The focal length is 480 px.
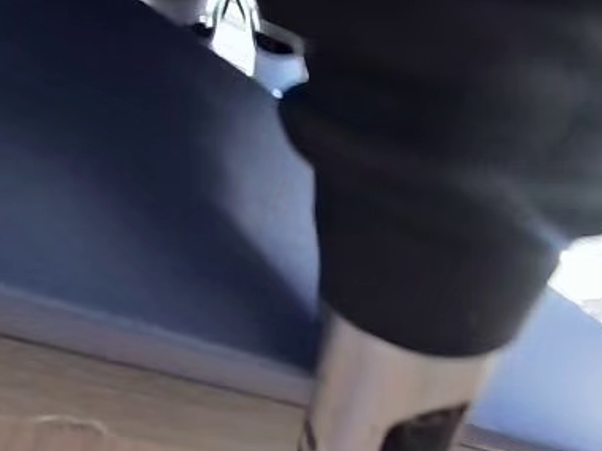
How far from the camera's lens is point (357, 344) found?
72mm

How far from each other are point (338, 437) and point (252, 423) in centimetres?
3.4

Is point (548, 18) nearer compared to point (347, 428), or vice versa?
point (548, 18)

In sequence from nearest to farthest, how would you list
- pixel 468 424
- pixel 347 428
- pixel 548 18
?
pixel 548 18
pixel 347 428
pixel 468 424

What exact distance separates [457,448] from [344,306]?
0.229 ft

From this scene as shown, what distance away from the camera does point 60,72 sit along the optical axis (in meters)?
0.071

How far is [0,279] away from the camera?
2.37 inches

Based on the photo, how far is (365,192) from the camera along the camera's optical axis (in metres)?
0.061

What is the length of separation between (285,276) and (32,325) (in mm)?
41

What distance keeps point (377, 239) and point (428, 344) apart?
0.018 m

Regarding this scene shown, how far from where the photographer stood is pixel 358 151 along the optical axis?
5.8 centimetres

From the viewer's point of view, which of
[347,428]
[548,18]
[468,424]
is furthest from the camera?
[468,424]

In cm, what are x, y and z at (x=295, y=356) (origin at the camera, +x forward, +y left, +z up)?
(8.1, 0.1, -2.3)

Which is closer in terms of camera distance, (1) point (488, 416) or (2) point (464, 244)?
(2) point (464, 244)

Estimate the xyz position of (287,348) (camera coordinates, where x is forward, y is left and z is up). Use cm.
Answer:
(8.1, 0.2, -2.1)

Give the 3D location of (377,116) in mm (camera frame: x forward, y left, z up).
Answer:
(57, -9, 13)

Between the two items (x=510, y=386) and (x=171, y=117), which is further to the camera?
(x=510, y=386)

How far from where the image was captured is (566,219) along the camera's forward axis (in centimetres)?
6.6

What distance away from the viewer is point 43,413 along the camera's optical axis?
108 mm

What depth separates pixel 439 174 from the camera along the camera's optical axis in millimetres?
57

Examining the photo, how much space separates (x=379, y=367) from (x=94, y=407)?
6.9 centimetres

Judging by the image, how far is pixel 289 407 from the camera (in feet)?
0.321
